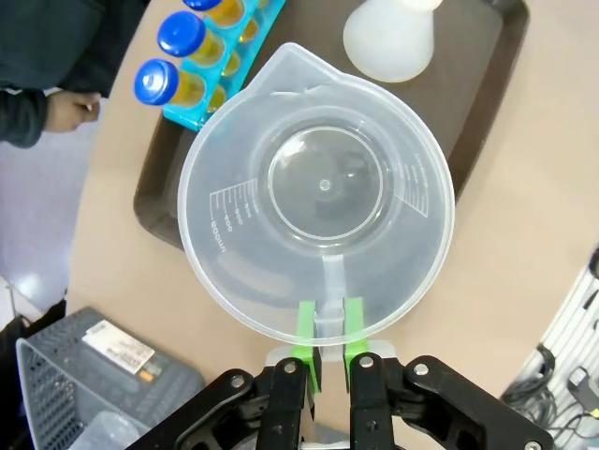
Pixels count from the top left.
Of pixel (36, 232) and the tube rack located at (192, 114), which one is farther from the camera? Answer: I'd go with pixel (36, 232).
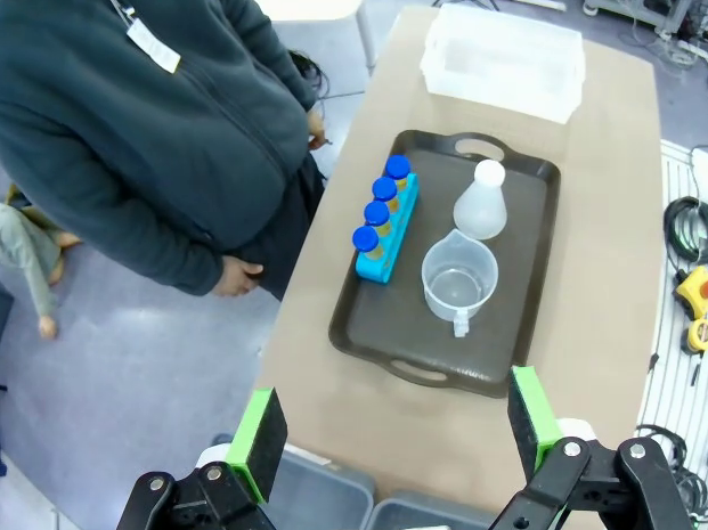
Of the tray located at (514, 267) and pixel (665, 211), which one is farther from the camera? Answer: I'd go with pixel (665, 211).
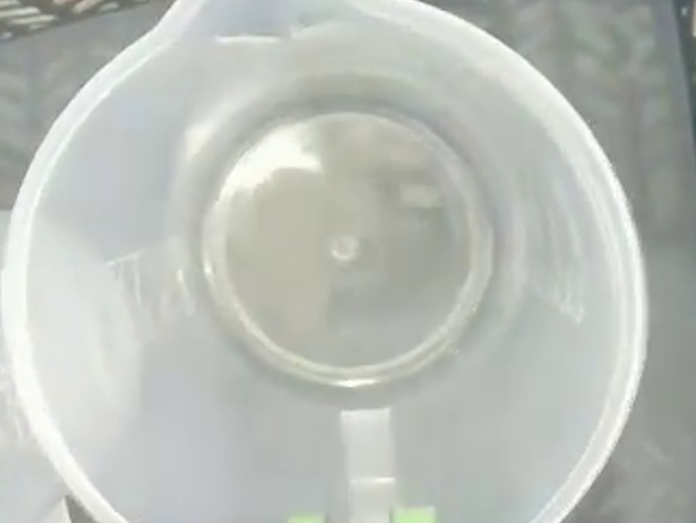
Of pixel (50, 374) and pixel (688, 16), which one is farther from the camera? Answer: I'd go with pixel (688, 16).
